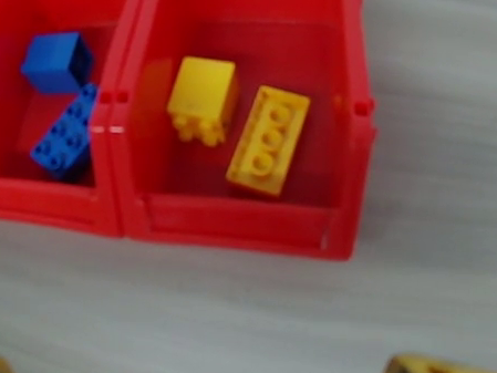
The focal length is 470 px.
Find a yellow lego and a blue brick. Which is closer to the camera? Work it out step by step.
Yellow lego: at (263, 153), depth: about 26.5 cm
Blue brick: at (58, 64), depth: about 29.7 cm
Comparison: 26.5 < 29.7
Closer to the camera: yellow lego
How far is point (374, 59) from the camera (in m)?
0.294
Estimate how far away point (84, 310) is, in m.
0.262
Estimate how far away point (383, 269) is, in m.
0.239
